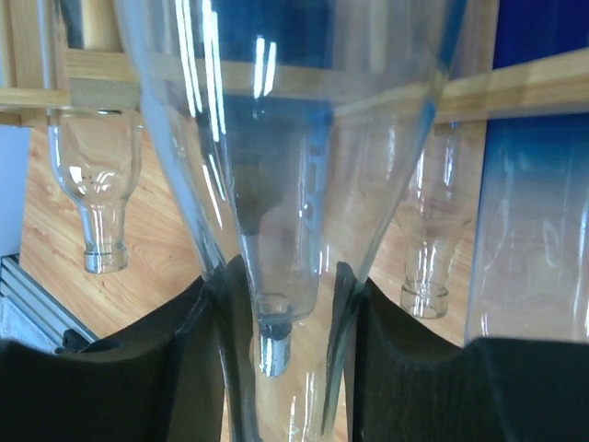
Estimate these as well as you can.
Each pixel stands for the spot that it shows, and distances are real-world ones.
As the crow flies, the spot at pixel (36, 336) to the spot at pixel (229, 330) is seventy-two centimetres.
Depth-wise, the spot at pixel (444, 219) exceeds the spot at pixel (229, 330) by twelve centimetres.
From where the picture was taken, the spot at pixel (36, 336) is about sixty-seven centimetres away.
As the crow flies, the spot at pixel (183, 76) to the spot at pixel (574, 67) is ten centimetres.
